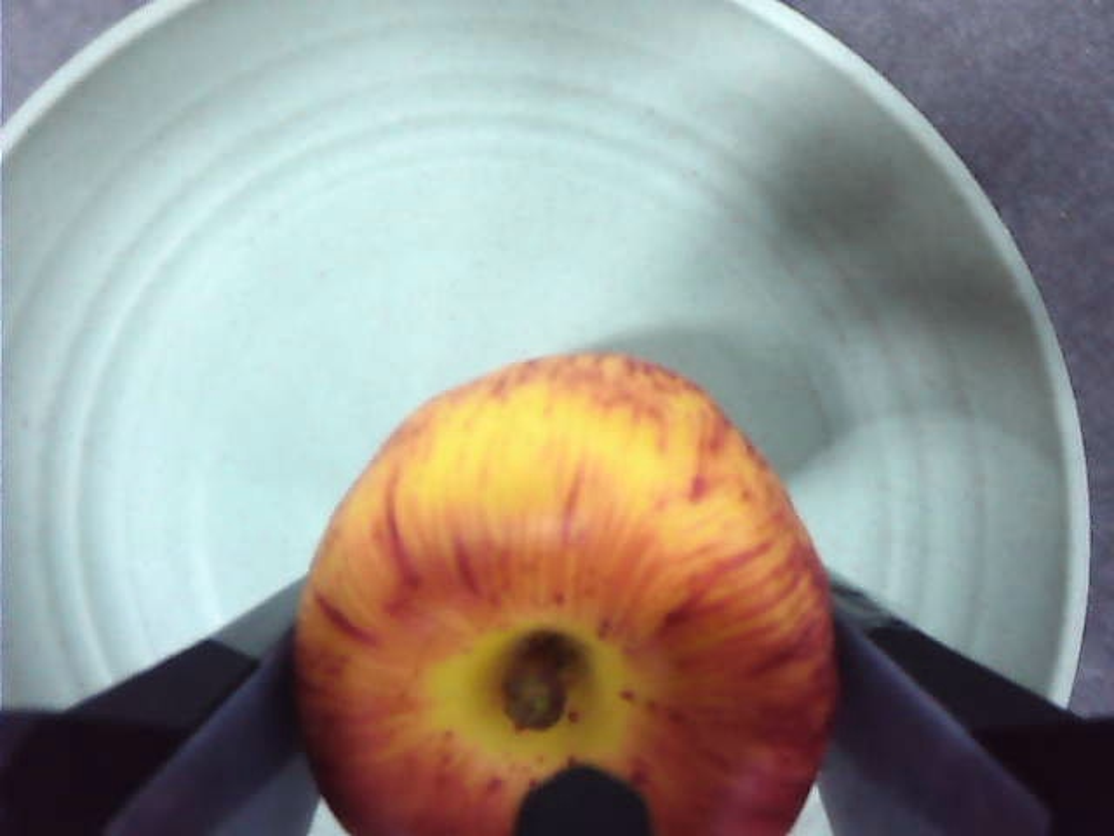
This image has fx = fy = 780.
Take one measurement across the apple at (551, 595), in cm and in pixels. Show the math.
True size ≈ 6.1 cm
Endpoints: (301, 595), (827, 595)
Apparent size = 827 − 301 = 526 px
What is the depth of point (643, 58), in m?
0.142
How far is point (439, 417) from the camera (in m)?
0.091
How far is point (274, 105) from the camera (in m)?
0.149
